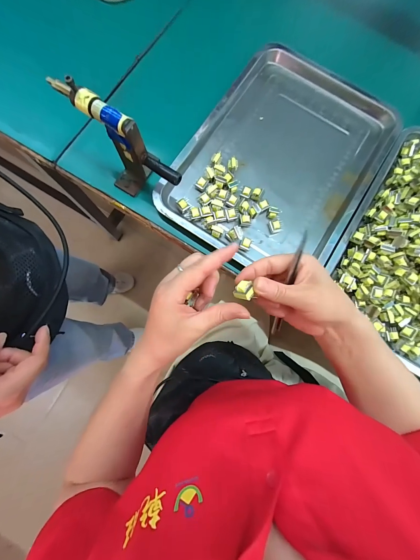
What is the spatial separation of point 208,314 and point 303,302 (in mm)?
94

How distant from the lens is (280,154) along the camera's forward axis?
0.441m

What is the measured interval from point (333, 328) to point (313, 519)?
0.533 feet

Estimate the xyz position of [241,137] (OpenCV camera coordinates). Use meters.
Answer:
(0.058, -0.256, 0.436)

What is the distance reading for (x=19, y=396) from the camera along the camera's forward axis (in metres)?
0.240

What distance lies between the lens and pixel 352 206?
0.396m

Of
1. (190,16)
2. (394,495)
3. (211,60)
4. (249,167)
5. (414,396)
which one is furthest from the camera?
(211,60)

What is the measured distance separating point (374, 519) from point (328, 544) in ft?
0.124

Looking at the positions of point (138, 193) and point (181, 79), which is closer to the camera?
point (138, 193)

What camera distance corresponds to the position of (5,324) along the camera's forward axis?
28.2cm

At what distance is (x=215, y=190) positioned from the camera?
0.398 meters

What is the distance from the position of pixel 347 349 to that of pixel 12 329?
0.390 metres

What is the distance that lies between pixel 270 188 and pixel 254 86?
194mm

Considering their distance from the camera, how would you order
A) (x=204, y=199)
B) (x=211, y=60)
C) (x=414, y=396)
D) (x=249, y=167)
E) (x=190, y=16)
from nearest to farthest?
(x=414, y=396)
(x=204, y=199)
(x=249, y=167)
(x=190, y=16)
(x=211, y=60)

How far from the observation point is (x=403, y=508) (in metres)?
0.164

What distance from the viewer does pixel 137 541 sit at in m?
0.178

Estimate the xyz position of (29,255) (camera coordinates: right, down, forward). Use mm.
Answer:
(-229, -30, 307)

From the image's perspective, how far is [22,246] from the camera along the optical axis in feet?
1.012

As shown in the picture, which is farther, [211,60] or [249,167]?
[211,60]

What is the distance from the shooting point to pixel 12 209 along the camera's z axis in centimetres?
38.8

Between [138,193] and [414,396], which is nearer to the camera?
[414,396]

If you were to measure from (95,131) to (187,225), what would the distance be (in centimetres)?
21.3

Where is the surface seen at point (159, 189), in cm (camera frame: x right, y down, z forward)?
(-8.2, -14.5, 38.8)
